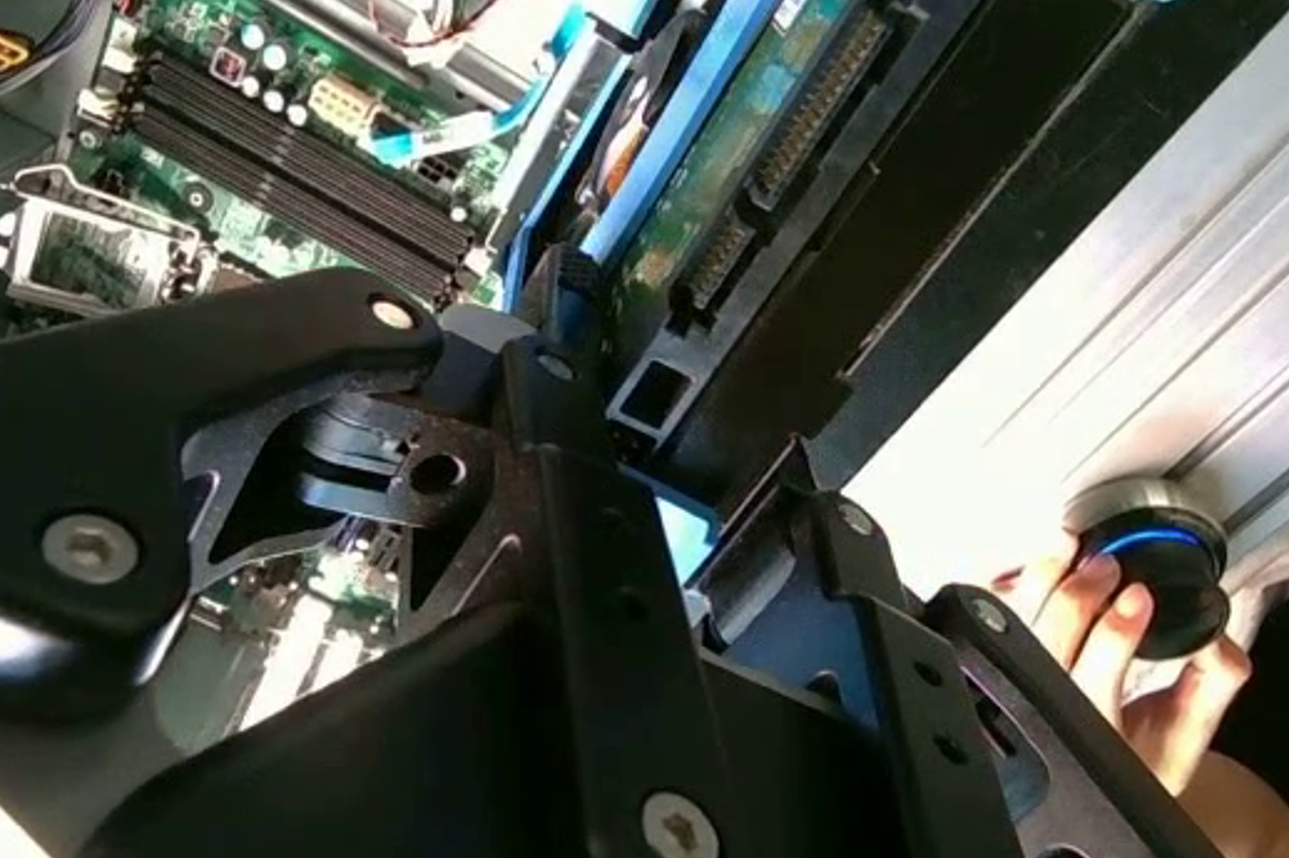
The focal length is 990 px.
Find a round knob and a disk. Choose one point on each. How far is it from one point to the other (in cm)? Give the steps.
Round knob: at (1153, 553), depth ≈ 40.2 cm
Disk: at (782, 130), depth ≈ 11.6 cm
Offset across the image ≈ 23.0 cm
Depth offset = 40.2 − 11.6 = 28.6 cm
Total distance = √(offset across the image² + depth offset²) = √(23.0² + 28.6²) = 36.7 cm
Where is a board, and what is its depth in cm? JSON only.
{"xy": [262, 108], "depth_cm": 35.2}
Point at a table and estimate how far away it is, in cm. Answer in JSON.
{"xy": [1180, 279], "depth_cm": 37.7}
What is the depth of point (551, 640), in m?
0.078
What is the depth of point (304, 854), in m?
0.059
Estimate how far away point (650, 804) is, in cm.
6.6
